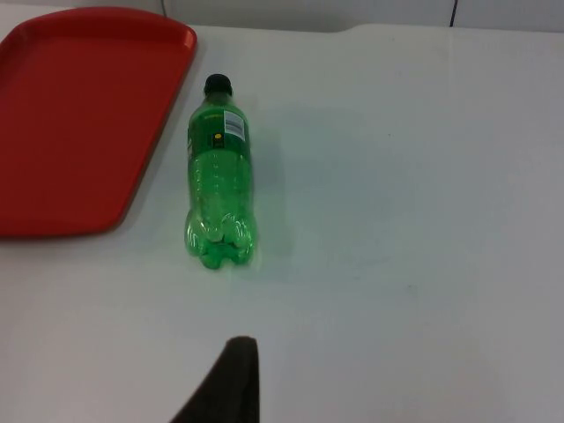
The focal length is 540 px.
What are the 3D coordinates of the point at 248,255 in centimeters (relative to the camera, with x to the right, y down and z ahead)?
(-2.9, 2.5, 47.6)

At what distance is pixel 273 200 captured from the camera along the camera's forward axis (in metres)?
0.527

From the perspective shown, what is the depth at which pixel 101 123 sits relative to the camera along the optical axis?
24.05 inches

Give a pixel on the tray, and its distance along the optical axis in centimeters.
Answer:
(79, 115), 62.2 centimeters

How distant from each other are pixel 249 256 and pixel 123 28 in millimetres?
412

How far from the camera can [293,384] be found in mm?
404

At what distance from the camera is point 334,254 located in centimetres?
48.1

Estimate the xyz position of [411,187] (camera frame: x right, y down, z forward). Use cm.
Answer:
(12.9, -3.9, 53.0)

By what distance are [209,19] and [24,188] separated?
14.50 inches

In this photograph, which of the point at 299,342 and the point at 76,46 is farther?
the point at 76,46

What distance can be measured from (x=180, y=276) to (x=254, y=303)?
0.073 meters

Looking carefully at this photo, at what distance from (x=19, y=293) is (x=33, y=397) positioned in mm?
103

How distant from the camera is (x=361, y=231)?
49.6 centimetres

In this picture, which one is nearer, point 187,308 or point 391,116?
point 187,308

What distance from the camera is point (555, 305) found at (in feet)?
1.436

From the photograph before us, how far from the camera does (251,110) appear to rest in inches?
24.40

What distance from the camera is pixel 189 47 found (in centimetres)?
69.0
